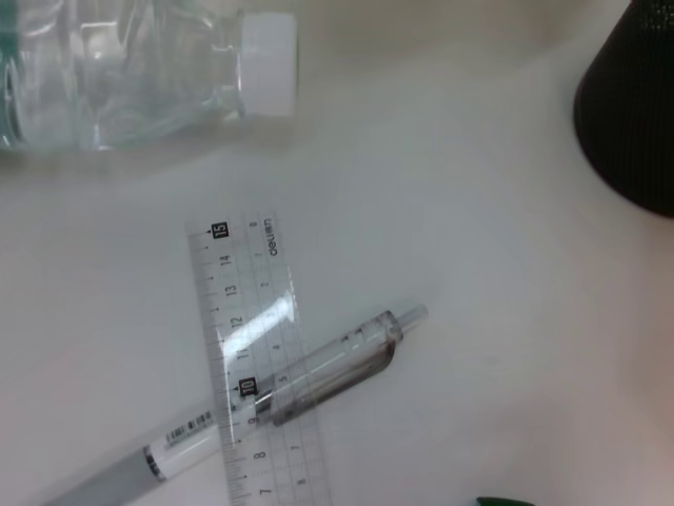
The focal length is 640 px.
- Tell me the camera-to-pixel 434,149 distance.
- 23.6 cm.
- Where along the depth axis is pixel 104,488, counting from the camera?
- 18.9 cm.
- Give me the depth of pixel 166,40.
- 20.1 cm.
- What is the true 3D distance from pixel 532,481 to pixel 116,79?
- 17.9 cm.
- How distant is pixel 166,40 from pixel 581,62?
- 15.7 cm.
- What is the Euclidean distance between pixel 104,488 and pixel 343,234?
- 10.8 cm.
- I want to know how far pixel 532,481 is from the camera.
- 19.6 cm.
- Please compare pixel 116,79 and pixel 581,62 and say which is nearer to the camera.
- Pixel 116,79.
